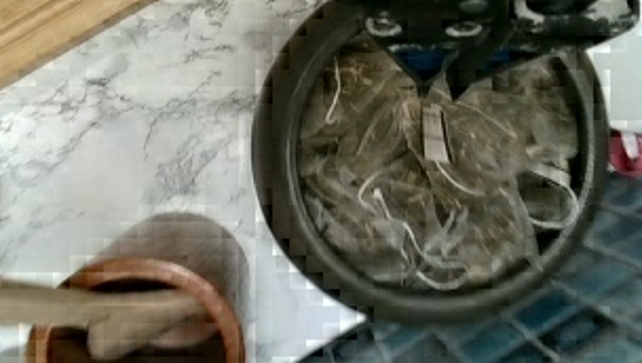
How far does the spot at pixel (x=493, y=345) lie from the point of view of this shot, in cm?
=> Its depth is about 33.5 cm.
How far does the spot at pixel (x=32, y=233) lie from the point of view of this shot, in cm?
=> Its depth is about 40.0 cm.
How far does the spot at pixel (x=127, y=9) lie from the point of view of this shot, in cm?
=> Its depth is about 37.7 cm.
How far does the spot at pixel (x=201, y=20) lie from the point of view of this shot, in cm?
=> Its depth is about 39.7 cm.
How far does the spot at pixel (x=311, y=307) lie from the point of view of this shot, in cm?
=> Its depth is about 42.5 cm.
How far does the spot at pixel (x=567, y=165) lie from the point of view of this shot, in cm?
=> Its depth is about 28.6 cm.
